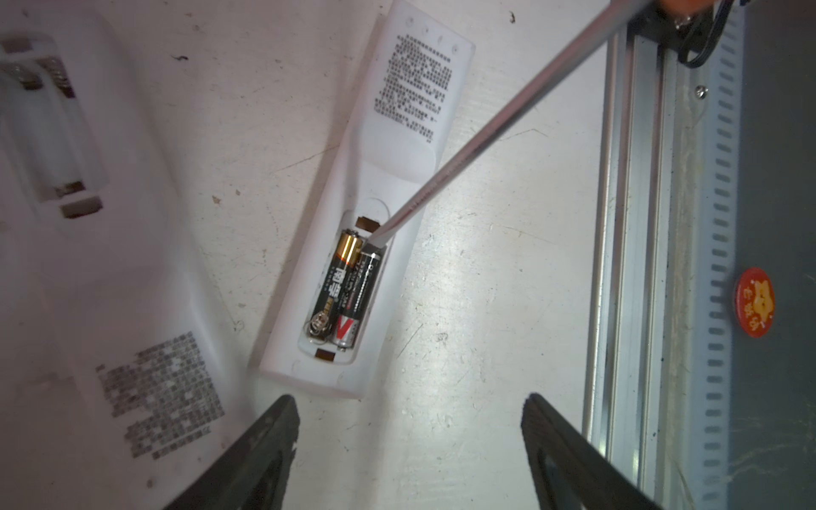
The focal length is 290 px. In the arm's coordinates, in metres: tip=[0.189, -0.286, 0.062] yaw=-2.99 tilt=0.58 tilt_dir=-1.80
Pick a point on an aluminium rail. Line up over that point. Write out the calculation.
Aluminium rail: pixel (636, 264)
Where the gripper would land: (382, 363)
Error right in the picture: about 0.176 m
Error up in the picture: about 0.048 m
Picture right, in the arm's axes = (cos(yaw), sin(yaw)) = (cos(-2.99), sin(-2.99)) = (-0.989, -0.151)
Picture up, in the arm's axes = (-sin(yaw), cos(yaw)) = (0.151, -0.989)
Move = error right * picture right + error up * picture up = 0.176 * (-0.989, -0.151) + 0.048 * (0.151, -0.989) = (-0.167, -0.074) m
Target = tip + move = (0.189, -0.286) + (-0.167, -0.074) = (0.022, -0.360) m
Distance to move = sqrt((-0.167)^2 + (-0.074)^2) = 0.183 m
Lined up before the move (within 0.02 m)? 0.183 >= 0.02, so no
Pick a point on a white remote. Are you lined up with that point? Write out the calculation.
White remote: pixel (400, 101)
Where the gripper would land: (382, 363)
Error right in the picture: about 0.005 m
Error up in the picture: about 0.122 m
Picture right, in the arm's axes = (cos(yaw), sin(yaw)) = (cos(-2.99), sin(-2.99)) = (-0.989, -0.151)
Picture up, in the arm's axes = (-sin(yaw), cos(yaw)) = (0.151, -0.989)
Move = error right * picture right + error up * picture up = 0.005 * (-0.989, -0.151) + 0.122 * (0.151, -0.989) = (0.013, -0.121) m
Target = tip + move = (0.189, -0.286) + (0.013, -0.121) = (0.202, -0.407) m
Distance to move = sqrt(0.013^2 + (-0.121)^2) = 0.122 m
Lined up (within 0.02 m)? 0.122 >= 0.02, so no
